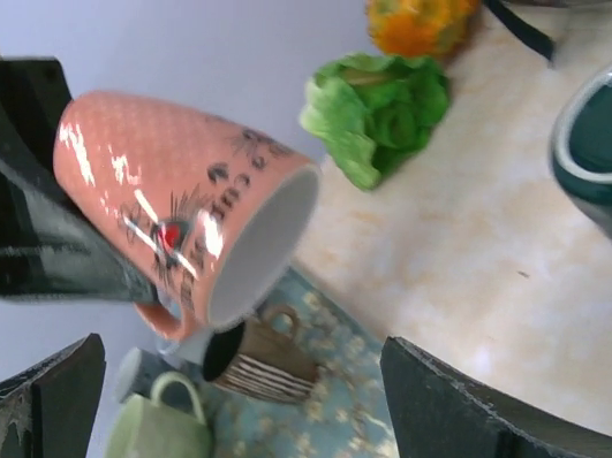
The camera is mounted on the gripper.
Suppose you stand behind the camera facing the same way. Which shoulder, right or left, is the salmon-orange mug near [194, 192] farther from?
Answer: right
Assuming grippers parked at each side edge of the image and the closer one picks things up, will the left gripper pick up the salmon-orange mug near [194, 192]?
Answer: yes
